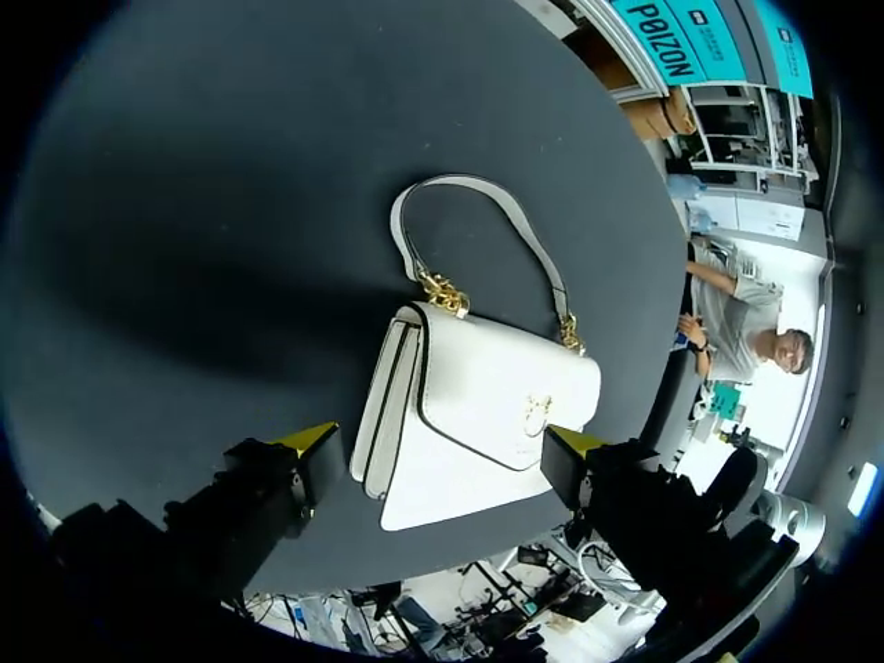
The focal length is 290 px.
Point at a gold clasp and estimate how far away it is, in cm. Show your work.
Location: (444, 296)
Edge pixels: (421, 282), (469, 306)
Apparent size = √((469 - 421)² + (306 - 282)²) = 54 px
Real size ≈ 3.3 cm
Distance = focal length · real size / apparent size = 290 · 3.3 / 54 = 17.7 cm
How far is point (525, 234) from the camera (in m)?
0.221
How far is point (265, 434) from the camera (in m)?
0.154
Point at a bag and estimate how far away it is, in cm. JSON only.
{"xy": [467, 390], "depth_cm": 15.7}
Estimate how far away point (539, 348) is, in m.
0.198
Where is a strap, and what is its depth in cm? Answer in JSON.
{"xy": [416, 268], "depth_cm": 17.7}
